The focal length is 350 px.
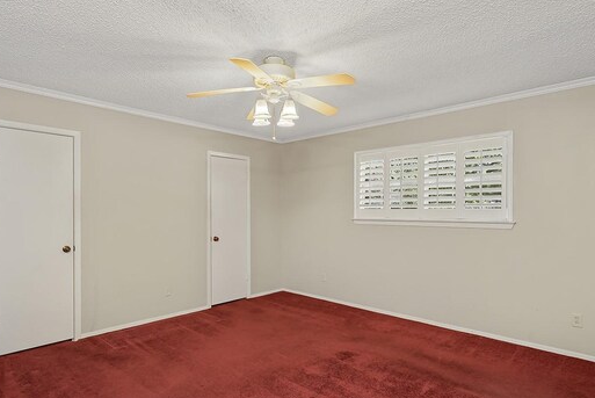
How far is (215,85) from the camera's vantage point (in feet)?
10.8

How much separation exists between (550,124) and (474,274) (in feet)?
5.54

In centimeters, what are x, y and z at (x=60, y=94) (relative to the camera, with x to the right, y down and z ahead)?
(-241, -107, 357)

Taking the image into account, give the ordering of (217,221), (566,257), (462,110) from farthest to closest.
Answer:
(217,221) > (462,110) > (566,257)

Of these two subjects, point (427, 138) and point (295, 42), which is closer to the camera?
point (295, 42)

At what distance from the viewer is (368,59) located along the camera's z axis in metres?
2.74

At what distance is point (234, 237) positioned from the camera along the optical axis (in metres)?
5.29

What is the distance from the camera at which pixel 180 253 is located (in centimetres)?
462

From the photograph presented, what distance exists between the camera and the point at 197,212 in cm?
482

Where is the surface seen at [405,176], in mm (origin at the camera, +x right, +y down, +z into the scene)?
(1359, -281, 4432)

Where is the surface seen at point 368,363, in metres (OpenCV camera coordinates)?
(0.62, 1.45, 3.15)

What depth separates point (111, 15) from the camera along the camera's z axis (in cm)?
210

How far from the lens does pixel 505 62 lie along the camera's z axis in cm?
279

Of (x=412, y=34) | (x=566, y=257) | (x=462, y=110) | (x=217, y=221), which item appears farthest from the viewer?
(x=217, y=221)

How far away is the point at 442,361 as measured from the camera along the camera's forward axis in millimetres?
3195

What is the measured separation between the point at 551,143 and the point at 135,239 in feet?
14.9

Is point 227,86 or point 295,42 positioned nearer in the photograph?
point 295,42

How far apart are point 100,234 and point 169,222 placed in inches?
32.5

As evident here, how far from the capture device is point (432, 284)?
165 inches

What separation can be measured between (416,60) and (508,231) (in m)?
2.06

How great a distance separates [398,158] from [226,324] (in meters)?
2.94

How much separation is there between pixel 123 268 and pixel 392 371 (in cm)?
308

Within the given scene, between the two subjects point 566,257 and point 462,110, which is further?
point 462,110
